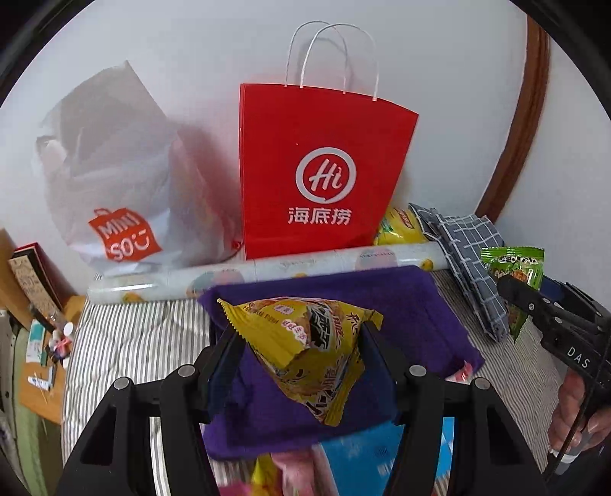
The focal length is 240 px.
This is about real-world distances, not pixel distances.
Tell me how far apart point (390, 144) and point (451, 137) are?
0.274 m

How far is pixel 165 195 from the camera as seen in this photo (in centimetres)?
22.7

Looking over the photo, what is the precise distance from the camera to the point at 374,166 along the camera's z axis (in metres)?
0.296

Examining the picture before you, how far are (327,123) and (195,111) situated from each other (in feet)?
0.662

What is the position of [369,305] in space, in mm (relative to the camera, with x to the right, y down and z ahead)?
(99, 58, 328)

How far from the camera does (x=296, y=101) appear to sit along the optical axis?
0.729 feet

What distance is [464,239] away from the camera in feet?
1.401

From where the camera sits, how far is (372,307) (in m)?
0.325

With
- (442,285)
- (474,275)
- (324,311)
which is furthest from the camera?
(442,285)

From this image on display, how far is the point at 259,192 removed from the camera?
0.978ft

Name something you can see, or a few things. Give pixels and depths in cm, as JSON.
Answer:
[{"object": "yellow snack packet", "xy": [306, 343], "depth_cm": 7.6}, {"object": "purple cloth", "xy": [416, 305], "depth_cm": 32.9}, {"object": "striped bedsheet", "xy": [126, 336], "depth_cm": 24.1}, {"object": "red paper bag", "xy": [321, 171], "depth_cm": 29.3}]

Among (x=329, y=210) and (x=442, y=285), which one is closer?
(x=329, y=210)

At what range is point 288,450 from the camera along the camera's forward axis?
0.153m

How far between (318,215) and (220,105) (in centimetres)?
23.0

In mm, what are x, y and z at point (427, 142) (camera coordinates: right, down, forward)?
(267, -258, 395)

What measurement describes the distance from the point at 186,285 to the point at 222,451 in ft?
0.680

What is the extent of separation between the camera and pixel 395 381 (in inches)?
2.60

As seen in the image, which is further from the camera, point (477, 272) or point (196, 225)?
point (477, 272)
